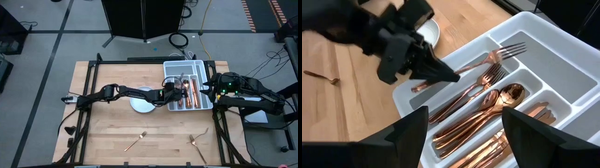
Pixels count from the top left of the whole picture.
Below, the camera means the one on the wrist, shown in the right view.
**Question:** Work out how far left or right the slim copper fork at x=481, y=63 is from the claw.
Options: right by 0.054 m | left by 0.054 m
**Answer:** right by 0.054 m

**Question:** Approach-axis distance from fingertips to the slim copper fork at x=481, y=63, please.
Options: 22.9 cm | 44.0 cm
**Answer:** 22.9 cm

